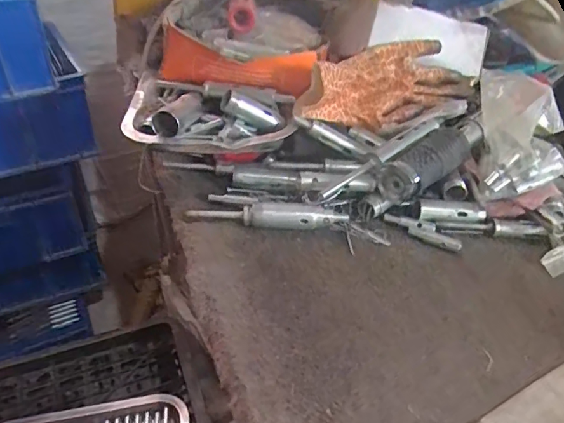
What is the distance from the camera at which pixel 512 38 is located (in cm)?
60.5

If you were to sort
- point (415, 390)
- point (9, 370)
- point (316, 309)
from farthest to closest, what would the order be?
point (9, 370) > point (316, 309) > point (415, 390)

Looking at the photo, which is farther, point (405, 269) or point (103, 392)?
point (103, 392)

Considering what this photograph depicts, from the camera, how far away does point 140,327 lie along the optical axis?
0.74m

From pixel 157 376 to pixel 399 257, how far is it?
0.44 metres

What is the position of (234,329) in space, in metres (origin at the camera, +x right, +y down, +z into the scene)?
(-0.037, 0.092, 0.365)

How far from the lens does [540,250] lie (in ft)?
1.54

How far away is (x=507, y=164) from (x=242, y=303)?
312 millimetres

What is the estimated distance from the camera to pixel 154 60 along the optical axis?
581mm

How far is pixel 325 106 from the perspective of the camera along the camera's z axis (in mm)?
516

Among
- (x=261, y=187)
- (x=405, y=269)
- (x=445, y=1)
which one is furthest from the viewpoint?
(x=445, y=1)

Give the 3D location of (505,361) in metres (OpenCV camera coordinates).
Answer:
(0.173, 0.116, 0.363)

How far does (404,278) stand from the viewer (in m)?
0.43

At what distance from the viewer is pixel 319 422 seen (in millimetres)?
310

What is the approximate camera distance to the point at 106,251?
1379mm

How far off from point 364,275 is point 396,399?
12.3 cm

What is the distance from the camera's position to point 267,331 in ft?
1.21

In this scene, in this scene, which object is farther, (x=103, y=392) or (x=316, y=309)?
(x=103, y=392)

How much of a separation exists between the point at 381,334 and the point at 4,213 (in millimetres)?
610

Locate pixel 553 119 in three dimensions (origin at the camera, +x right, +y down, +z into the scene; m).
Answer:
(0.299, -0.101, 0.518)

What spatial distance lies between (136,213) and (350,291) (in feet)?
3.33

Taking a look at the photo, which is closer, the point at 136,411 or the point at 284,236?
the point at 284,236

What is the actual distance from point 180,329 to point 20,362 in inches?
8.88
